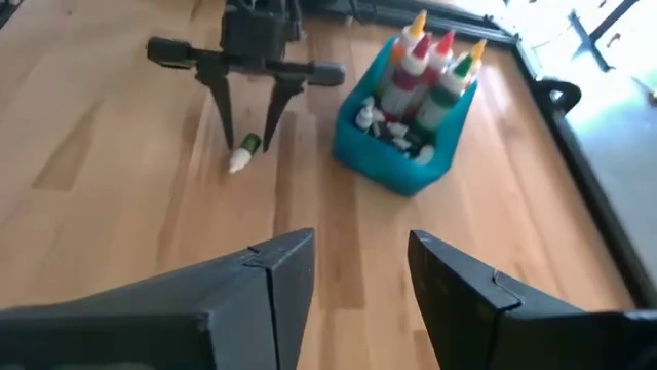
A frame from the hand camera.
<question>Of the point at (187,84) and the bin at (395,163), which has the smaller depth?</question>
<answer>bin at (395,163)</answer>
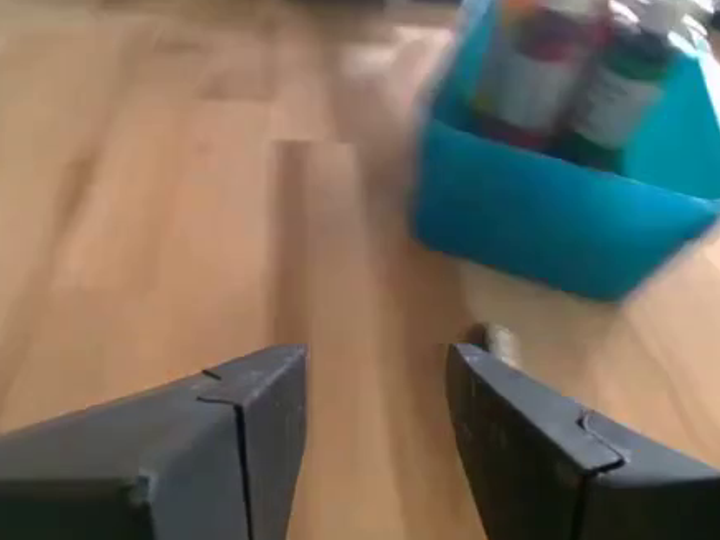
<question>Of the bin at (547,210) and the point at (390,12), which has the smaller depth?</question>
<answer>bin at (547,210)</answer>
